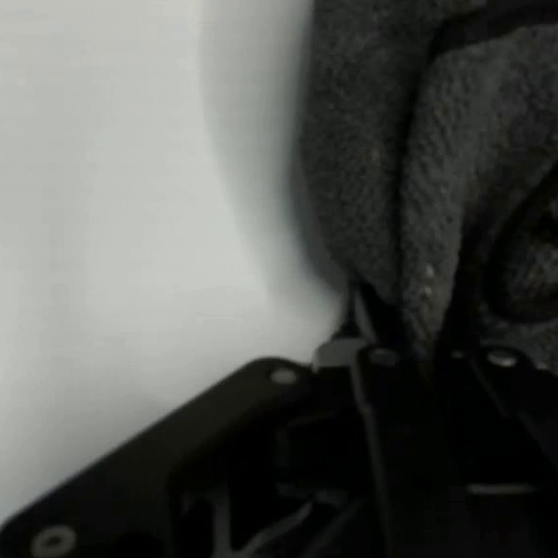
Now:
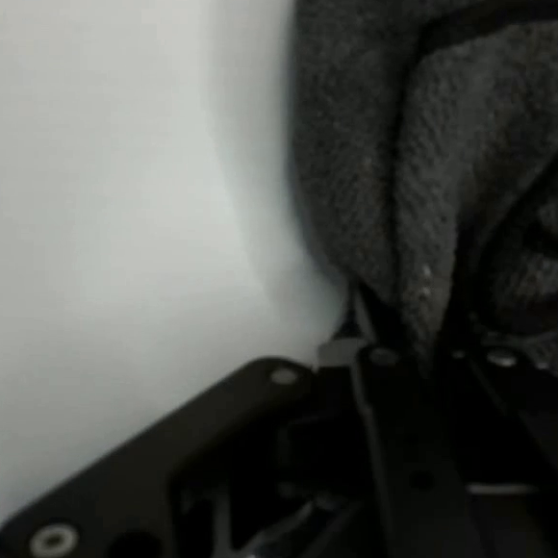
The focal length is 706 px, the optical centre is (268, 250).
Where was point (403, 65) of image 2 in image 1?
moved
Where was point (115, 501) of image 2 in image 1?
on the gripper
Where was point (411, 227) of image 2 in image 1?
moved
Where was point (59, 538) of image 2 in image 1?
on the gripper
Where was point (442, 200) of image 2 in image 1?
moved
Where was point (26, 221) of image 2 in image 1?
out of view
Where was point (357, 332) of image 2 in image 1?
on the gripper
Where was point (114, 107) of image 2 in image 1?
out of view
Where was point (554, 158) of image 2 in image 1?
moved
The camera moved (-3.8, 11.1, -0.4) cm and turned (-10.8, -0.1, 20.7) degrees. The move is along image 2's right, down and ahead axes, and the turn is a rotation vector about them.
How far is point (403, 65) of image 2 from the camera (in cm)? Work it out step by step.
Same point in image 1: it moved, so can't triangulate
Depth ≈ 14.8 cm
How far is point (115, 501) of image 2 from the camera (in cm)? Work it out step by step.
Same point in image 1: it moves with the camera, so can't triangulate
Depth ≈ 9.1 cm
